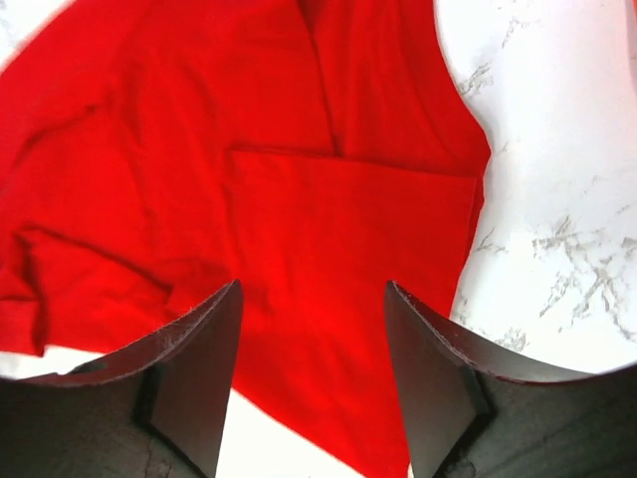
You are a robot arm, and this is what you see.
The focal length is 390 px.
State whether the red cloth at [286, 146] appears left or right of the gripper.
Left
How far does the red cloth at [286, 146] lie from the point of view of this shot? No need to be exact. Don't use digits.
Twenty-five centimetres
